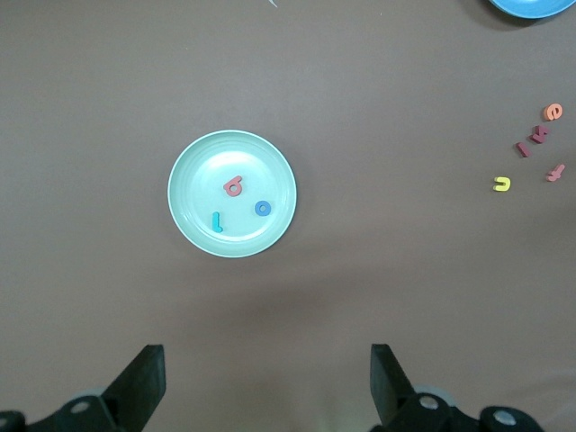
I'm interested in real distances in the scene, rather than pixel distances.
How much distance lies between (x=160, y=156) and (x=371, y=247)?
373 millimetres

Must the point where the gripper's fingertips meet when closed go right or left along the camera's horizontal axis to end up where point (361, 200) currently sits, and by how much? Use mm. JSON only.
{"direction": "right", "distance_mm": 127}

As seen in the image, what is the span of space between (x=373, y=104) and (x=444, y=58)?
0.440 feet

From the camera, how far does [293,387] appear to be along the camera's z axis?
622mm

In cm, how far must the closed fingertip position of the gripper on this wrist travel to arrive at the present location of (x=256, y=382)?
50.8

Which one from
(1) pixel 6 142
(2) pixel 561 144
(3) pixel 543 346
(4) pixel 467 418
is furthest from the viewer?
(3) pixel 543 346

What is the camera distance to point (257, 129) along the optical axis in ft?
1.803

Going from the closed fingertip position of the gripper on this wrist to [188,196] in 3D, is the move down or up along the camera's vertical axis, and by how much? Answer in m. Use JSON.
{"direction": "up", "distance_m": 0.100}

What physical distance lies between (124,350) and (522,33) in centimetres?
83.5

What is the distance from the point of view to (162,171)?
1.808 feet

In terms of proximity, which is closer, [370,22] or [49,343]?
[370,22]

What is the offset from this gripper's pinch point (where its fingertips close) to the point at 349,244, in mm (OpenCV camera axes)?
(109, -22, 423)

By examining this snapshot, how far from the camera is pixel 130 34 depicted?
516mm

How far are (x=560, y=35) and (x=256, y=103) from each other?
0.494 m

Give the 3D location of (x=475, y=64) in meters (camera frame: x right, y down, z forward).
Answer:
(0.295, -0.249, 0.552)

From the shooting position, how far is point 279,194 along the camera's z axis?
55.8 centimetres

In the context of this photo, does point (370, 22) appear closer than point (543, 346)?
Yes

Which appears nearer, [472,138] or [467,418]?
[467,418]

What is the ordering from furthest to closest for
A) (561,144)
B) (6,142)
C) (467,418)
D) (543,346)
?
1. (543,346)
2. (561,144)
3. (6,142)
4. (467,418)

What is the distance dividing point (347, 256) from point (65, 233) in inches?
18.21

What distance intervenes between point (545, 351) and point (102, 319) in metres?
0.795

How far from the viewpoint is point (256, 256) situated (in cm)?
58.1

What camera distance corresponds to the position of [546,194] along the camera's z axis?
592 mm

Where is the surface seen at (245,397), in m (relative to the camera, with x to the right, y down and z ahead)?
(-0.082, 0.317, 0.620)

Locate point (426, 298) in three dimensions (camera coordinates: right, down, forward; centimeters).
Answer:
(23.7, 13.7, 60.9)

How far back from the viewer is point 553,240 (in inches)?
23.86

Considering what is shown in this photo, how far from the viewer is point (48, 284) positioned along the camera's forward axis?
56.8 cm
